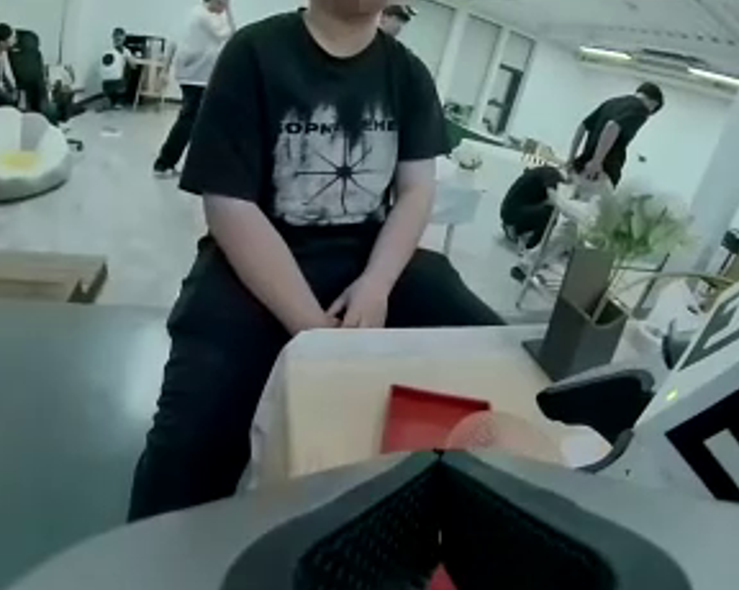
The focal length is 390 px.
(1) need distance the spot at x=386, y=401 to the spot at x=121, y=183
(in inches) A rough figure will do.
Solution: 127 in
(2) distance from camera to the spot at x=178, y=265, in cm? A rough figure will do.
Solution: 204 cm.
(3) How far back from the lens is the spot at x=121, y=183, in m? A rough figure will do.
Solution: 2.75 m from the camera.
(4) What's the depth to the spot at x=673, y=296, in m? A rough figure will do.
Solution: The depth is 0.72 m.
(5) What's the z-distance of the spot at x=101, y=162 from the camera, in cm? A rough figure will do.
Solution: The depth is 301 cm.
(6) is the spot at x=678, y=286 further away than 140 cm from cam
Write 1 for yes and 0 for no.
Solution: 0
